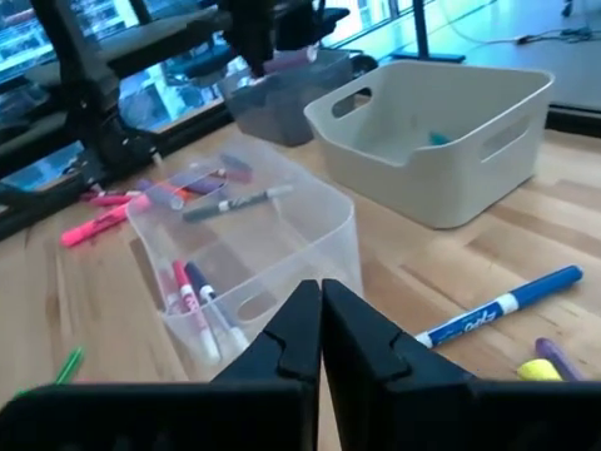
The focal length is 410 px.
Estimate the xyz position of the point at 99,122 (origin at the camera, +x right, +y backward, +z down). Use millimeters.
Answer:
(-306, -604, -157)

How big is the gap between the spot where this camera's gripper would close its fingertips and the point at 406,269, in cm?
22.0

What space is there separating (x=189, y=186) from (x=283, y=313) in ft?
1.578

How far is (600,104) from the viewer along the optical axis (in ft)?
6.937

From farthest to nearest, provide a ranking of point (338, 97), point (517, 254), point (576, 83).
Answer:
point (576, 83) → point (338, 97) → point (517, 254)

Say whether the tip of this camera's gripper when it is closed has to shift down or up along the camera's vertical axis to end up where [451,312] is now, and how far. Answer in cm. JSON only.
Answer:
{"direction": "down", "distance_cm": 3.9}

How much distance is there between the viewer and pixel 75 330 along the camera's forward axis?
0.371 m

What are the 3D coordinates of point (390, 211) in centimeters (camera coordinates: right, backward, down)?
(8.3, -38.2, -1.3)

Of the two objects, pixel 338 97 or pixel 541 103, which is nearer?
pixel 541 103

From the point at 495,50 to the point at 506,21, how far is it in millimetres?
616

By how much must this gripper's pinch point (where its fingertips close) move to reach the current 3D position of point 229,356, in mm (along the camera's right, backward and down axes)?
(-51, -147, 65)

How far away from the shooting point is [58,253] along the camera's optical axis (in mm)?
507

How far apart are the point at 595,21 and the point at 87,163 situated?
363.7cm

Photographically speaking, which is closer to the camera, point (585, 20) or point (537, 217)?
point (537, 217)

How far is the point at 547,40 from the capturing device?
3006 mm

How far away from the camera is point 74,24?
550 millimetres

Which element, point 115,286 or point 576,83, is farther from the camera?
point 576,83

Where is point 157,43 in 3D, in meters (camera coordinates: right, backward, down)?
(-0.349, -0.970, -0.443)

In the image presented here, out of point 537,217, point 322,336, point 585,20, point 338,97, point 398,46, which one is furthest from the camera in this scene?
point 398,46

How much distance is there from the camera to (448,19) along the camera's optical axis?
12.955ft

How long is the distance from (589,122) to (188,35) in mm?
913

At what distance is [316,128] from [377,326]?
355 mm

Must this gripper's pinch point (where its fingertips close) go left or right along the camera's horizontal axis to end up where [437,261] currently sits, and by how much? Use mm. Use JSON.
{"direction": "right", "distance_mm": 98}

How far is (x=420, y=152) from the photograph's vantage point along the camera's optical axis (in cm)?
29.5

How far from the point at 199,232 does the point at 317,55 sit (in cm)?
34.1

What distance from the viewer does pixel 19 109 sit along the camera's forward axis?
3.170ft

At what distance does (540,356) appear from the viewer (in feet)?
0.759
